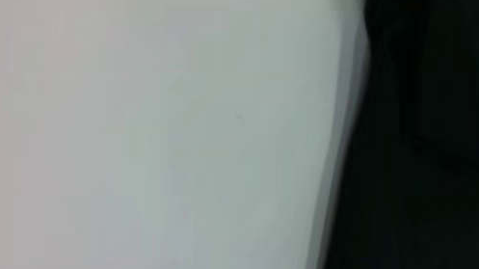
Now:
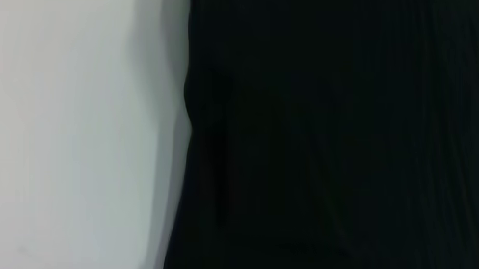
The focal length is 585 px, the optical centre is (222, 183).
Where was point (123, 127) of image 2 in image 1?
[316, 28]
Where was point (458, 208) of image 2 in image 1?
out of view
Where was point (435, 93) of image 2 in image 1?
out of view
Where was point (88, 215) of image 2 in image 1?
[287, 100]
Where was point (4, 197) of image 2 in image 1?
[228, 69]
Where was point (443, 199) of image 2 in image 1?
out of view
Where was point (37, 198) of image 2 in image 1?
[250, 75]
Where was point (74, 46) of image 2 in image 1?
out of view
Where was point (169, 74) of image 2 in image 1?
out of view
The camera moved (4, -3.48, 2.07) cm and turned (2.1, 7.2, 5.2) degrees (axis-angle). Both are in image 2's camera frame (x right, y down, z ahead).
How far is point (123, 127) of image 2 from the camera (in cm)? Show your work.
Same point in image 1: (316, 28)
Lens distortion: small
With the camera's turn undone = (316, 28) rotated by (-2.1, -7.2, -5.2) degrees = (228, 48)
Shift in x = 228 - 123 = 105 px
Pixels from centre = 228 - 222 = 6 px
Depth = (focal length * move right - pixels from centre * move ahead) / shift = (585 * 4 - 6 * 2.07) / 105 = (2340 - 12.42) / 105 = 2327.58 / 105 = 22.2 cm
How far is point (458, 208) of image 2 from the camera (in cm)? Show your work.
Same point in image 1: out of view, so can't triangulate
Depth by eye ~ 44.3 cm
